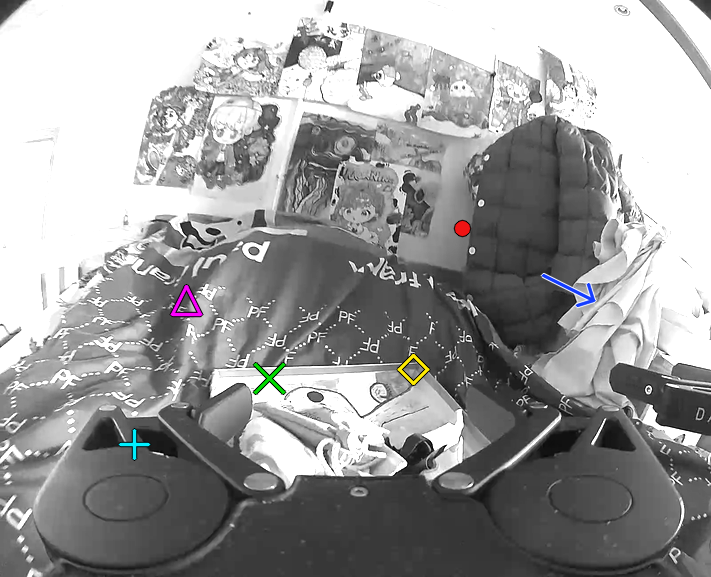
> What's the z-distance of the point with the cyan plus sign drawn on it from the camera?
64 millimetres
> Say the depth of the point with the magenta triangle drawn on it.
512 millimetres
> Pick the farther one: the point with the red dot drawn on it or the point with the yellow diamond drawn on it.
the point with the red dot drawn on it
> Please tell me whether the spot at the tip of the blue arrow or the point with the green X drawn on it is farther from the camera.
the spot at the tip of the blue arrow
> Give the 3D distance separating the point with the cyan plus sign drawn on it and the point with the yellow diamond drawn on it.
550 millimetres
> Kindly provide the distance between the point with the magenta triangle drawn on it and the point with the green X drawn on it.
202 millimetres
